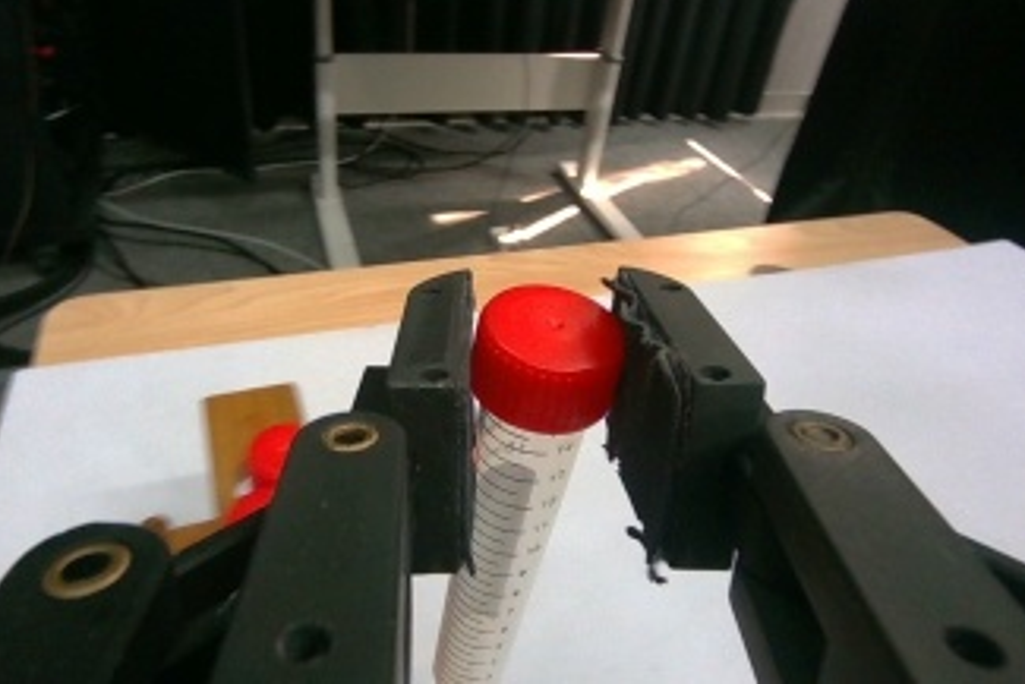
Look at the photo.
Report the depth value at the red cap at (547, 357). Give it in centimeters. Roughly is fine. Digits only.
9
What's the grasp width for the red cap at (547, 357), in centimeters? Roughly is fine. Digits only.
2
